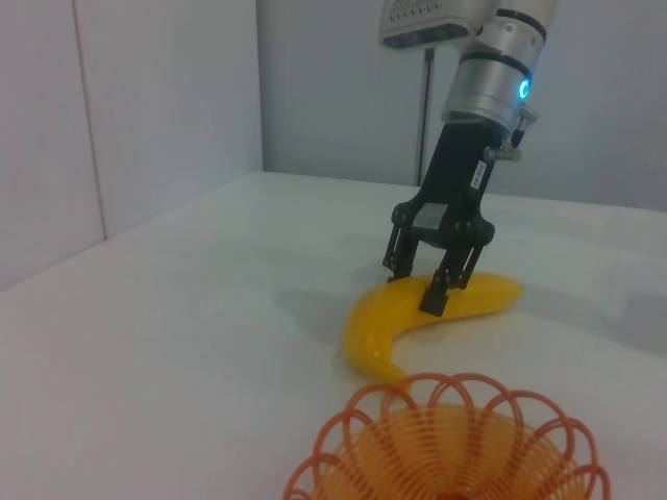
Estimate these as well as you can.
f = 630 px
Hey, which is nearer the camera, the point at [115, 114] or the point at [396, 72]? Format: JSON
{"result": "point at [115, 114]"}
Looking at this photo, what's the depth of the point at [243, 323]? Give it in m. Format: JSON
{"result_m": 0.514}
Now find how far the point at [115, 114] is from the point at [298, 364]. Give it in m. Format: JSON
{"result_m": 0.369}
